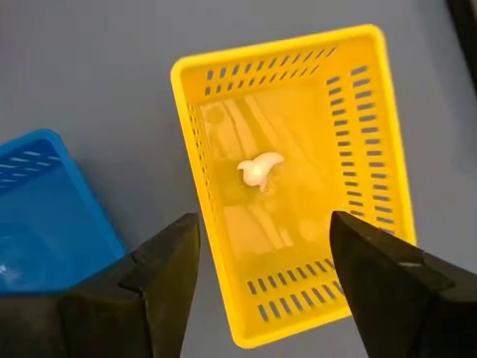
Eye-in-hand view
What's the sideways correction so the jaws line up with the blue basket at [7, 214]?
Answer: Left: 14.9 cm.
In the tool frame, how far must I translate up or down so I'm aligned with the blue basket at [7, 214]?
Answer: Down: 3.4 cm.
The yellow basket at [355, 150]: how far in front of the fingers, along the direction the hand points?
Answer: 10.4 cm.
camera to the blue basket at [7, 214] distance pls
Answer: 19.5 cm.
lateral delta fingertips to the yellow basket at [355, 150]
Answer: Right: 6.7 cm.
